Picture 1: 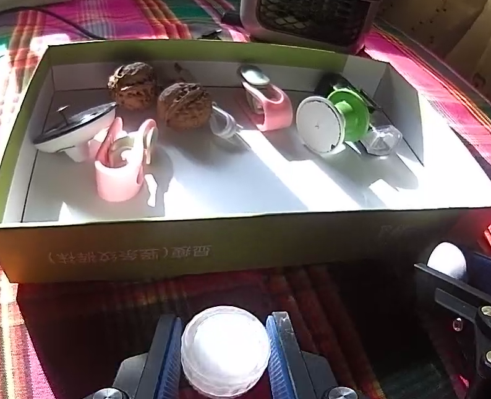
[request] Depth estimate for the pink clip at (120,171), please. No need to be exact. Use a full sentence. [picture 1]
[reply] Seen from the camera, the pink clip at (120,171) lies at a depth of 16cm.
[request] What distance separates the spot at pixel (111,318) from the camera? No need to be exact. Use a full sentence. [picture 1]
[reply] The camera is separated from the spot at pixel (111,318) by 13cm.
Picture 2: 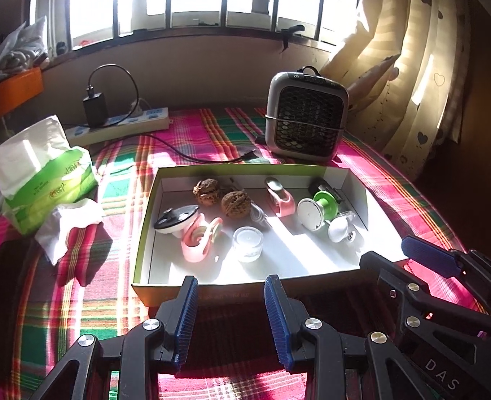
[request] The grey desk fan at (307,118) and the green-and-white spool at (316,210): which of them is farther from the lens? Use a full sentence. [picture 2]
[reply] When the grey desk fan at (307,118) and the green-and-white spool at (316,210) are compared by camera distance, the farther is the grey desk fan.
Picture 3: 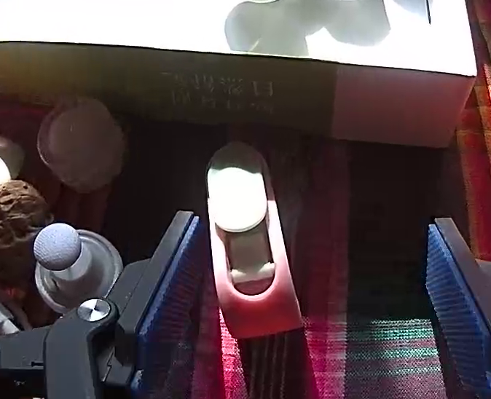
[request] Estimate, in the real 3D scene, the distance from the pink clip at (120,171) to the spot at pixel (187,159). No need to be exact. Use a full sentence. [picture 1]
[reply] The distance of the pink clip at (120,171) from the spot at pixel (187,159) is about 5cm.
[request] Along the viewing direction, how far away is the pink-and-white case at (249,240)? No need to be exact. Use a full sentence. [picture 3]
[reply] Along the camera's viewing axis, the pink-and-white case at (249,240) is 11cm out.
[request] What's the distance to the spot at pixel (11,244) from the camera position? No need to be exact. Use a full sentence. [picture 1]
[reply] The spot at pixel (11,244) appears at a camera distance of 11cm.
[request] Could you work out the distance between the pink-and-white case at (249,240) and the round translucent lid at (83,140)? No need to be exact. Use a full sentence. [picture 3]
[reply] The real-world distance between the pink-and-white case at (249,240) and the round translucent lid at (83,140) is approximately 6cm.
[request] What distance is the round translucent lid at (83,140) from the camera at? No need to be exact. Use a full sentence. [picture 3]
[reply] The distance between the lens and the round translucent lid at (83,140) is 13cm.
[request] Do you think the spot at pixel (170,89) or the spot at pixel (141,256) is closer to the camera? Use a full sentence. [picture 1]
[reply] For the spot at pixel (170,89) versus the spot at pixel (141,256), closer to the camera is the spot at pixel (141,256).
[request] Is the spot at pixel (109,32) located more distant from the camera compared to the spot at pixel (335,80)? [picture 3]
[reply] yes
